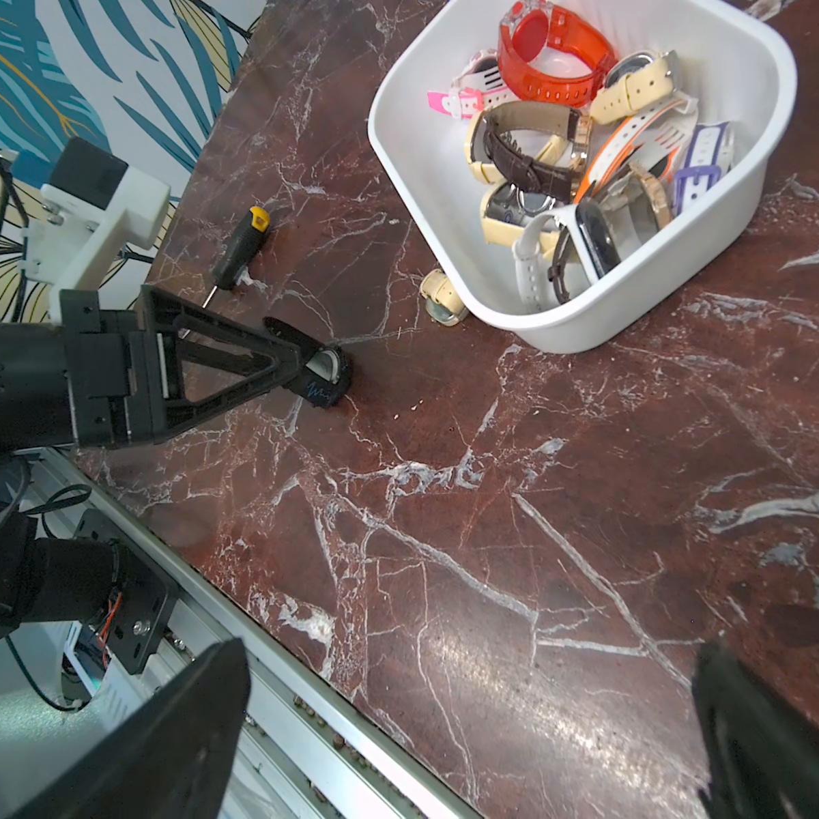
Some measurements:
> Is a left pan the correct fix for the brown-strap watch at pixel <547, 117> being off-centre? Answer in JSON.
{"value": "no"}
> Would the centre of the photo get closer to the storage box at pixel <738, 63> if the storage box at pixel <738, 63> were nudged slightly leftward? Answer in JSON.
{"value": "yes"}
